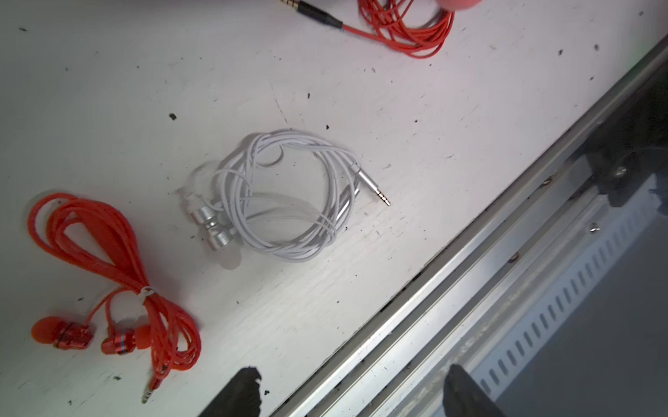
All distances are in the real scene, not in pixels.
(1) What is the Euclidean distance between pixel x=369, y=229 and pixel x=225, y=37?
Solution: 13.4 centimetres
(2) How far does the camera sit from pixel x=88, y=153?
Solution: 15.2 centimetres
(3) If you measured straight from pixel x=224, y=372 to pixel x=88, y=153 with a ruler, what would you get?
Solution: 13.4 centimetres
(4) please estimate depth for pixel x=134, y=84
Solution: 15.5 centimetres
